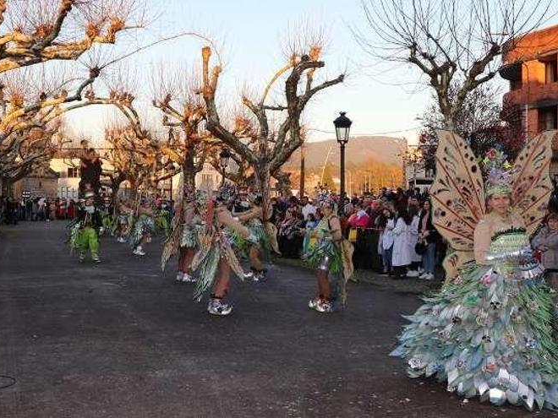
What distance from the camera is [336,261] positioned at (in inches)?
420

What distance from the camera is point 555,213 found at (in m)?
12.1

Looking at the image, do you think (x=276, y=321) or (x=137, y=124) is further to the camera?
(x=137, y=124)

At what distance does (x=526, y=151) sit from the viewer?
22.2 ft

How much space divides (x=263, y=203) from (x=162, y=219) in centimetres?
1777

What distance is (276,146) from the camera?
89.3ft

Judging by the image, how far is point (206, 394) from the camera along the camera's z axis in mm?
6073

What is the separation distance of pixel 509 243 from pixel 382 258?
10.6 metres

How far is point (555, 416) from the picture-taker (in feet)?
18.4

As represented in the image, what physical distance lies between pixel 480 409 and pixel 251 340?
335cm

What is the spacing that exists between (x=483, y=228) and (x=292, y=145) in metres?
20.4

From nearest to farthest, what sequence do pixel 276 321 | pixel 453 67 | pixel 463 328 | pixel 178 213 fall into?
pixel 463 328
pixel 276 321
pixel 178 213
pixel 453 67

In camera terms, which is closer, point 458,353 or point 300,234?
point 458,353

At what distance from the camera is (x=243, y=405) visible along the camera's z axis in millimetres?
5781

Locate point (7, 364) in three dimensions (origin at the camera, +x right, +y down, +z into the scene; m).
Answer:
(-2.65, 1.52, 7.03)

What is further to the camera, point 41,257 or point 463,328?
point 41,257

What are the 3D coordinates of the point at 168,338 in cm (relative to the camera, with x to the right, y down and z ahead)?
(-131, 153, 855)

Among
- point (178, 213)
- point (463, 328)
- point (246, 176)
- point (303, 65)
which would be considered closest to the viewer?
point (463, 328)

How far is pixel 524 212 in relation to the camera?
21.8 ft

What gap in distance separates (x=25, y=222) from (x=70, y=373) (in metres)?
48.0

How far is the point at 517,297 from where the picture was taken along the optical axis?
5994mm

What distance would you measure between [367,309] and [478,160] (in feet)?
16.1

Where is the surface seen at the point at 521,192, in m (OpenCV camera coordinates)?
(2.22, -0.15, 6.68)
